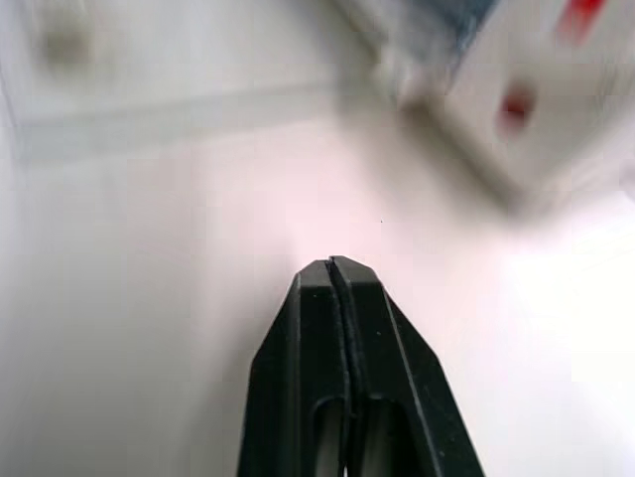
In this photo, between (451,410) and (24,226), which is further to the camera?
(24,226)

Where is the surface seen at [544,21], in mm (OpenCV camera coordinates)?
(60, -56, 101)

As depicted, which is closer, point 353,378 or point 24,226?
point 353,378

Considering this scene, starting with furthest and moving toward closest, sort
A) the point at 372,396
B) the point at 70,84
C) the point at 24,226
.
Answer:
the point at 70,84 → the point at 24,226 → the point at 372,396

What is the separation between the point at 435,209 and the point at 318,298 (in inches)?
3.71

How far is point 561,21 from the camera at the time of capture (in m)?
0.098

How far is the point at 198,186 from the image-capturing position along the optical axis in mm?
132

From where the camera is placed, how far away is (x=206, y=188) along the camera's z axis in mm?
132

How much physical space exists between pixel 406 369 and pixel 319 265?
0.109ft

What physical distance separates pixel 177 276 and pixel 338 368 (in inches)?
2.70

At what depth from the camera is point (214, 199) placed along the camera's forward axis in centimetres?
13.0

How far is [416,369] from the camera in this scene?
0.061 meters

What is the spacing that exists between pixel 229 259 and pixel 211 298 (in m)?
0.014

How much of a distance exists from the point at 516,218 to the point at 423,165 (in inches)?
1.69

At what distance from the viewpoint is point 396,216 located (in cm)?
14.6

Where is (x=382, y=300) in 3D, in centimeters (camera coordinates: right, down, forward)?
(1.2, 1.1, 7.0)

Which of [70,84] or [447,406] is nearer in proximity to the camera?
[447,406]

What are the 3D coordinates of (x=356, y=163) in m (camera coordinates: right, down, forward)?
(0.017, -0.029, 0.156)

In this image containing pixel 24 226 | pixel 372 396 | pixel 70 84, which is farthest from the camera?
pixel 70 84

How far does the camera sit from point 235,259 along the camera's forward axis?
0.390 ft

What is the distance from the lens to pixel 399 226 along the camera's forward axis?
0.143 metres

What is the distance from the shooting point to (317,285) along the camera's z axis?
7.5cm

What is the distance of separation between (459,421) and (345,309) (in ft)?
0.080
